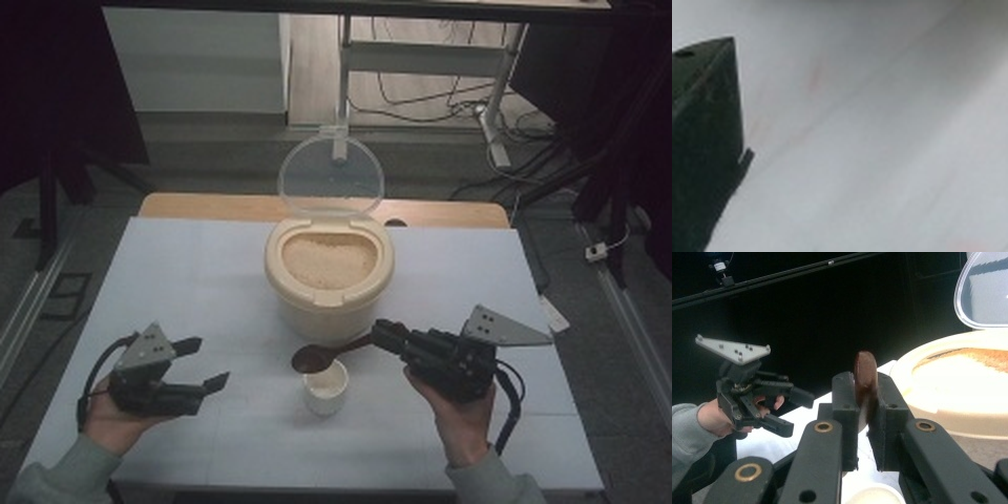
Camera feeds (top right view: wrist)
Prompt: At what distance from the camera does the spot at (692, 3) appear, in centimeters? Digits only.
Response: 27.2

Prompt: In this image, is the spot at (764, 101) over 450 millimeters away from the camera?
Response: no

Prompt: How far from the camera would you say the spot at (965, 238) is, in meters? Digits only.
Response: 0.198

